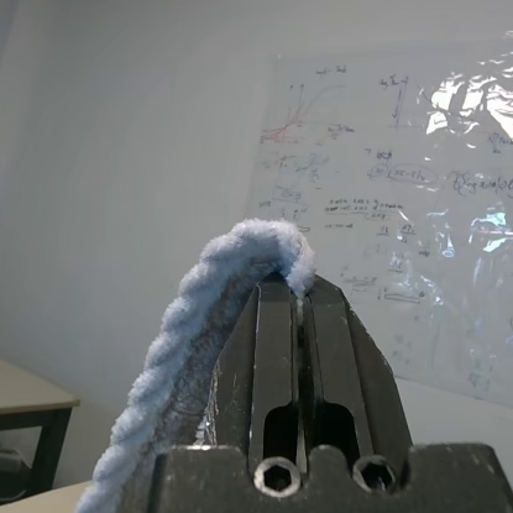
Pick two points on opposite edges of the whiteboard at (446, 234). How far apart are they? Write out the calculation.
Physical span ~ 94.3 cm
Edge pixels: (446, 48), (446, 388)
Span in pixels = 388 - 48 = 340 px
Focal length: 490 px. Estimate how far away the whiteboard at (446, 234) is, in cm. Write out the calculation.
Depth = focal length * physical span / span in pixels = 490 * 94.3 / 340 = 135.9 cm
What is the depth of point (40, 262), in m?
2.072
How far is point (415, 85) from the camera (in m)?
1.400
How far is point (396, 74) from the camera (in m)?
1.437
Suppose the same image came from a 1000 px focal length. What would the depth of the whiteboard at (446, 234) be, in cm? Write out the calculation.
Depth = focal length * physical span / span in pixels = 1000 * 94.3 / 340 = 277.4 cm
